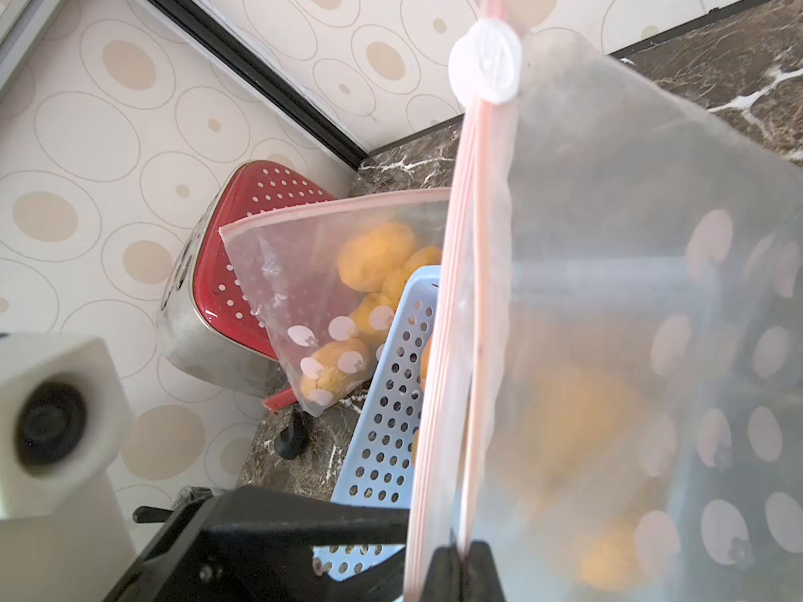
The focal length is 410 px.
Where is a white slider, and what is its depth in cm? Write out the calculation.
Pixel: (484, 62)
Opposite edges: (449, 62), (522, 62)
Apparent span = 522 - 449 = 73 px
True span ~ 1.6 cm
Depth = focal length * true span / apparent span = 410 * 1.6 / 73 = 9.0 cm
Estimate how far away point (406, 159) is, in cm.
64.5
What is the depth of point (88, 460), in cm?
10.5
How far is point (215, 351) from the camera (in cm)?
46.6
